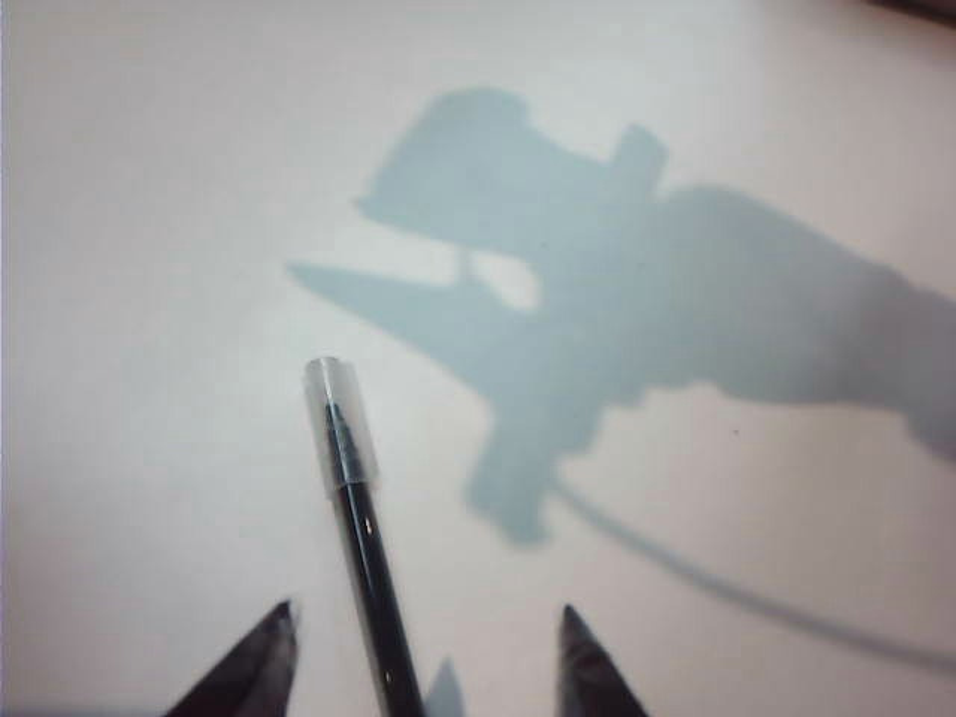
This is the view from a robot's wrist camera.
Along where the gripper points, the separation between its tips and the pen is 0.077 m.
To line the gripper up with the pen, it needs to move 0.029 m left.
